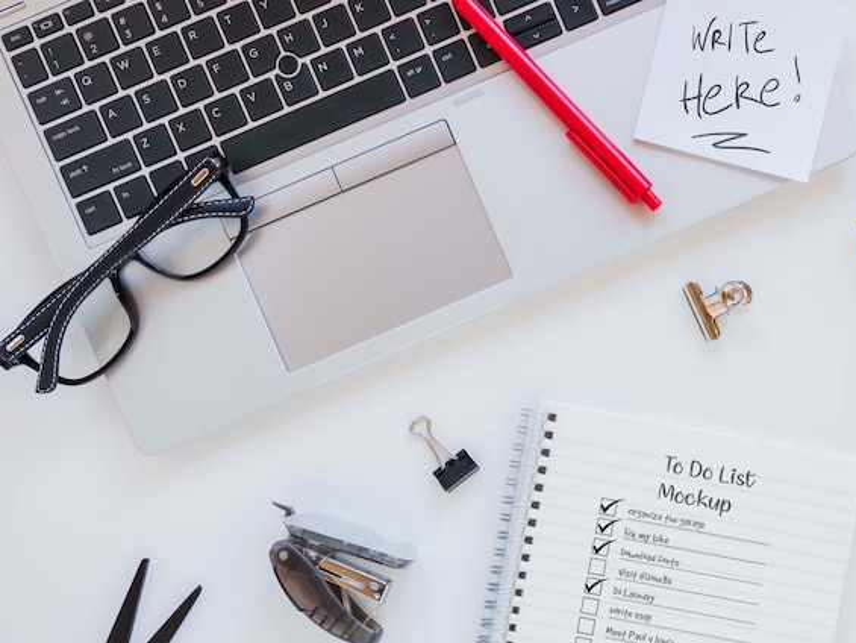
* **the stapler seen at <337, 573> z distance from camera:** 72.1 centimetres
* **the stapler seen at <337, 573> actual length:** 8.0 centimetres
